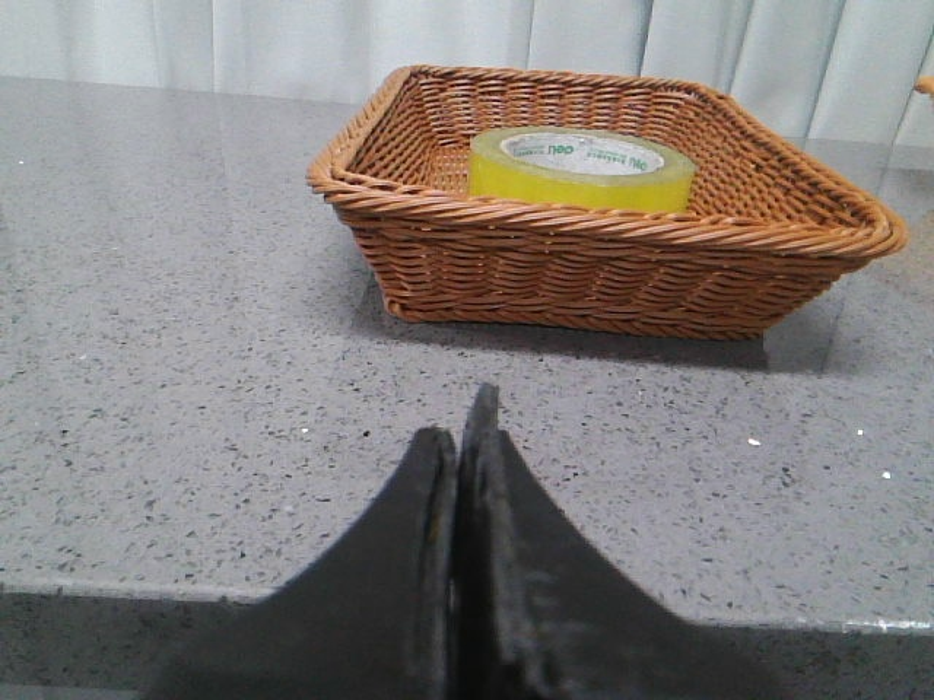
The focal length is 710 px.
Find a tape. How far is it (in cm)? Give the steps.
Location: (607, 183)
Endpoints: (470, 157), (692, 178)
Size in the image = √((692 - 470)² + (178 - 157)²) = 223 px
Actual size ≈ 10.4 cm
Distance = focal length × actual size / size in the image = 710 × 10.4 / 223 = 33.1 cm
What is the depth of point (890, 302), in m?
0.380
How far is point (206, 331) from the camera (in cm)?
30.1
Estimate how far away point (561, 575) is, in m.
0.068
